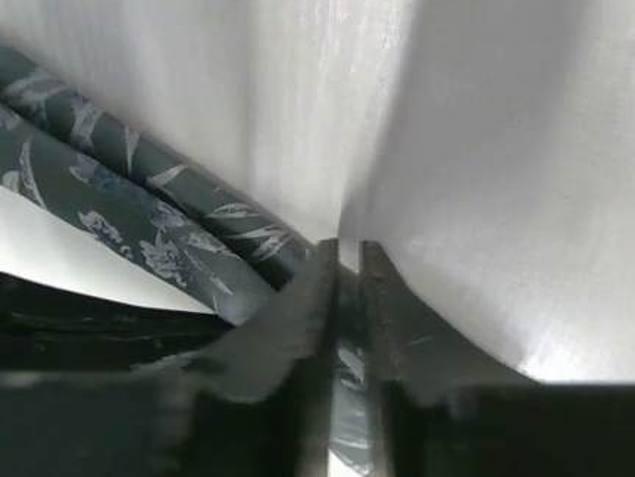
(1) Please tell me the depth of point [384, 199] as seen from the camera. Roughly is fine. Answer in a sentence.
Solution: That's 15 cm.
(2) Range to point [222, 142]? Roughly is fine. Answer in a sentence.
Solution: It's 16 cm away.
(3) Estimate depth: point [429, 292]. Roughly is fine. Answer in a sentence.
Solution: The depth is 16 cm.
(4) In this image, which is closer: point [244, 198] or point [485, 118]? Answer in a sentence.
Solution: Point [485, 118] is closer to the camera.
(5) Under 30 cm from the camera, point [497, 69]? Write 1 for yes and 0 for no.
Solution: 1
